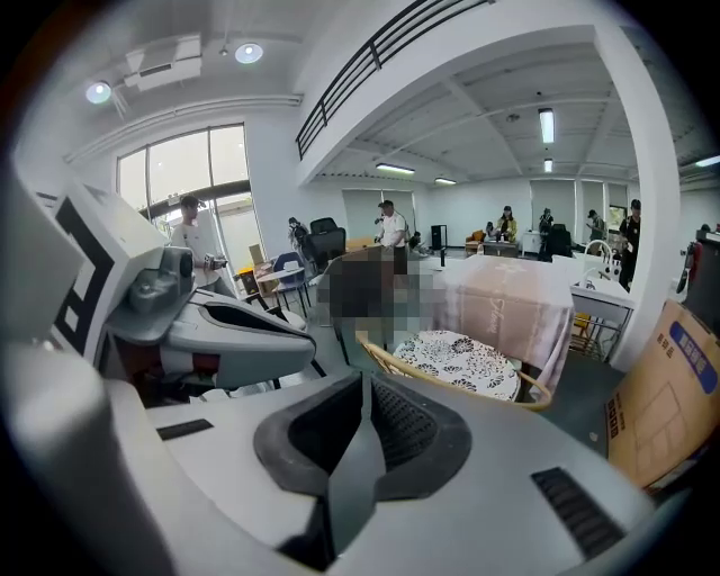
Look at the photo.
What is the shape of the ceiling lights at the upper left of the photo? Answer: Round
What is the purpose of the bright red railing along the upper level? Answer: The railing along the upper level is black rather than bright red, and it appears to guard the edge.
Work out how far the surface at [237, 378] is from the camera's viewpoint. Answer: That's 0.08 meters.
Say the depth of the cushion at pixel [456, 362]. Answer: That's 0.52 meters.
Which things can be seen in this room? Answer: The room contains several people, chairs, a table covered with a cloth, a cardboard box, ceiling lights, windows and an upper-level railing.
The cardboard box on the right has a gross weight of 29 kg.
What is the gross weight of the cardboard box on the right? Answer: 29 kg
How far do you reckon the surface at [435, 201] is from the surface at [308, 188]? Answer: The distance is about 4.50 meters.
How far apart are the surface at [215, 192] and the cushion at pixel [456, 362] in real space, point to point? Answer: It's about 5.12 meters.
